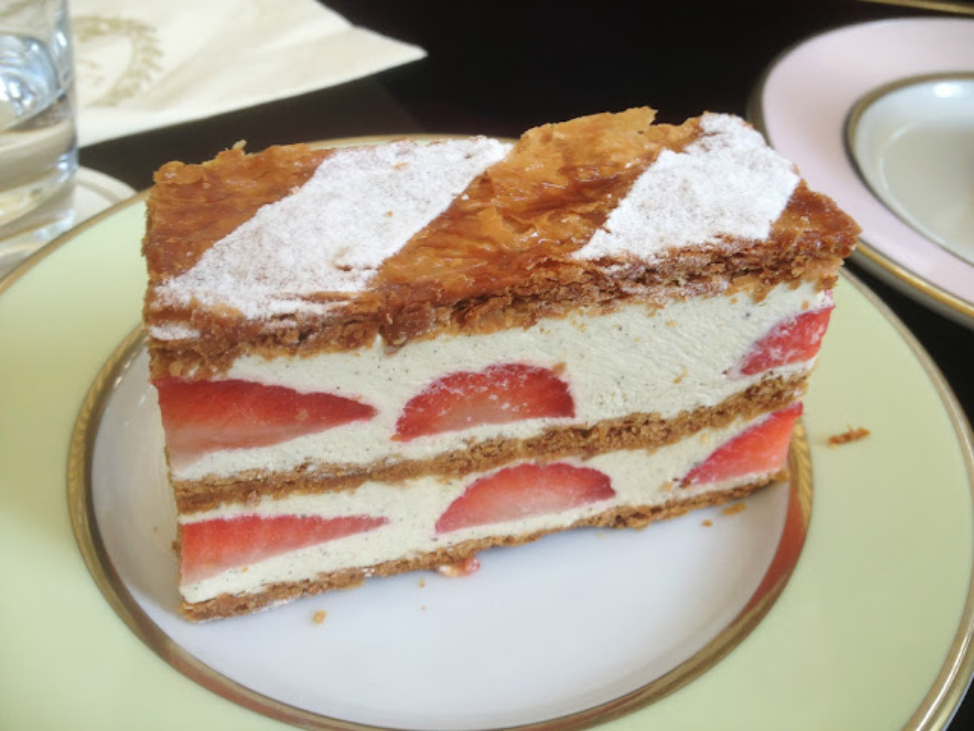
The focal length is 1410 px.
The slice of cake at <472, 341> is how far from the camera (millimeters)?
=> Approximately 210 millimeters
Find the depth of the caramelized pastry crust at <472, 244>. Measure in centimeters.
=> Approximately 20.7 centimeters
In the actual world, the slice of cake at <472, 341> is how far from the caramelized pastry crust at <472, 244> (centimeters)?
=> Approximately 1.5 centimeters
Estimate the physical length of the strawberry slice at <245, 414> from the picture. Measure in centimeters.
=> Approximately 3.1 centimeters
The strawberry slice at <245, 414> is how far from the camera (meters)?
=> Approximately 0.207 meters
